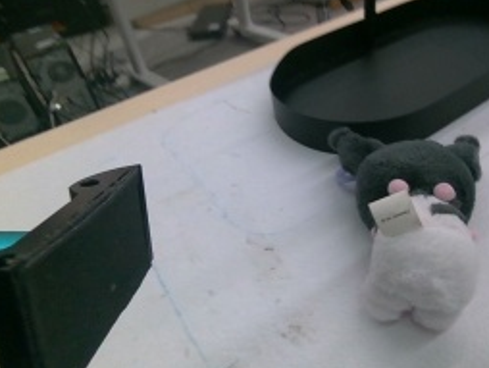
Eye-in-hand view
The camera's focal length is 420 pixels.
How far from the camera would you say the paper tag at (x=395, y=214) is in m? Number only.
0.178
Let me know whether the paper tag at (x=395, y=214) exceeds 0.04 metres in width. Answer yes or no.
no
What is the depth value of the plush toy in m? Number only.
0.171
